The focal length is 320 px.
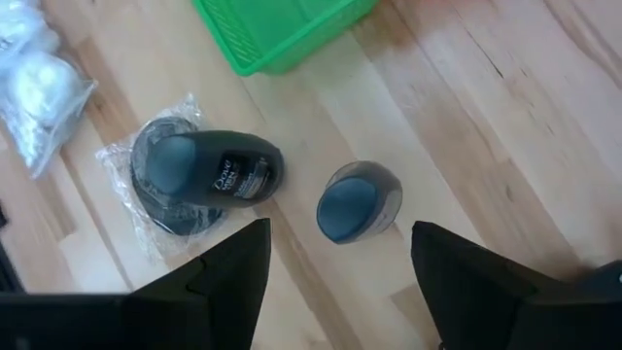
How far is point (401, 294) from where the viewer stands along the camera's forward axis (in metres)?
0.221

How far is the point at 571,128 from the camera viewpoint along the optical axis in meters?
0.201

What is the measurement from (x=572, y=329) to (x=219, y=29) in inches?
8.18

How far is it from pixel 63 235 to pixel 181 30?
20.6 centimetres

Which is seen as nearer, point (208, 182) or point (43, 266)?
point (208, 182)

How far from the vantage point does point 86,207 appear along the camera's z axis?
271mm

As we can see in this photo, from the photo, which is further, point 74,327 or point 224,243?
point 224,243

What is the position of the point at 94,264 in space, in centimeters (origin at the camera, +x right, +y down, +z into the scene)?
(-18.7, 7.7, 27.0)

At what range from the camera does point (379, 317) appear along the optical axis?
224 millimetres

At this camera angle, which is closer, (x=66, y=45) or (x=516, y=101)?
(x=516, y=101)

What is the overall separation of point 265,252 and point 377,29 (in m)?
0.190

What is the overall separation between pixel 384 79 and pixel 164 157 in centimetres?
15.7

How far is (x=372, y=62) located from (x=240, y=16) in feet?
0.356

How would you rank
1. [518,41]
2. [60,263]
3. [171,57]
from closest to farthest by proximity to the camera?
[518,41] < [171,57] < [60,263]

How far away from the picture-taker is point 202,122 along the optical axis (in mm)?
250

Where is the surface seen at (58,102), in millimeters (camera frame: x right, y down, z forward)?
(-203, -59, 251)

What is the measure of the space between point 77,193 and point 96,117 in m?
0.069

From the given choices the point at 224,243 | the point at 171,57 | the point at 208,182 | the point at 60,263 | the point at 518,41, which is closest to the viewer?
the point at 224,243

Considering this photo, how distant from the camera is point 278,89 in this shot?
0.780 feet

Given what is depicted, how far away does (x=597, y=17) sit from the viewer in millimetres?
198

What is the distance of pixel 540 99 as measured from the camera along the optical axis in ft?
0.670

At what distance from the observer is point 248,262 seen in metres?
0.080

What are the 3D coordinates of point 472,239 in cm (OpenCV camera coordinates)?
(11.0, 4.3, 21.2)
